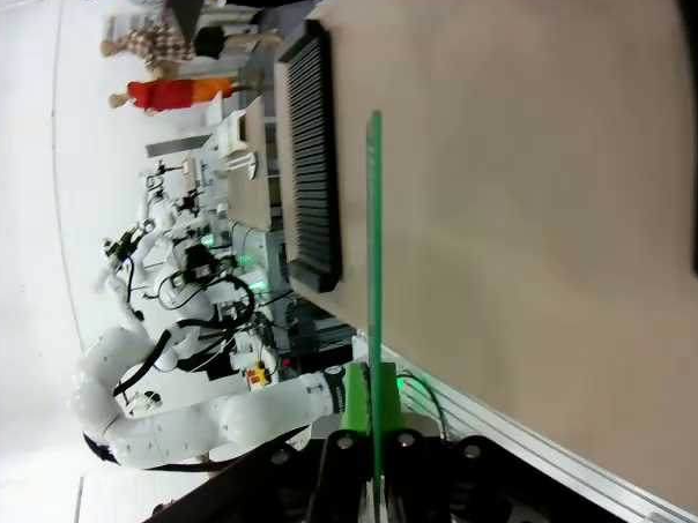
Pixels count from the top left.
Checking the spot at pixel x=616, y=274 against the spot at pixel x=140, y=116, the farther from the camera turns out to be the spot at pixel x=140, y=116.
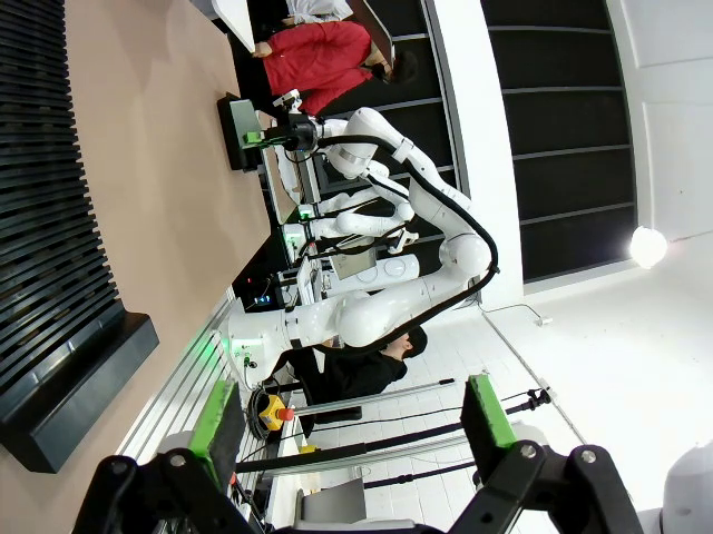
Checking the spot at pixel x=650, y=480 against the spot at pixel x=665, y=169, the farther from the camera turns out to be the spot at pixel x=665, y=169.
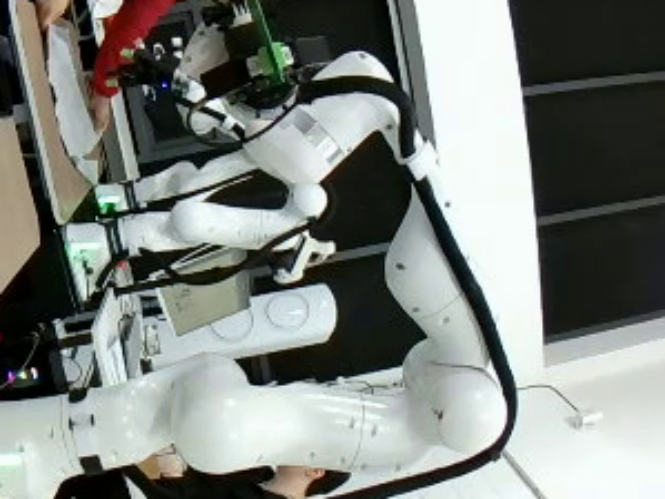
Checking the spot at pixel x=90, y=241 against the spot at pixel x=479, y=114, the farther from the camera turns out to be the spot at pixel x=479, y=114.
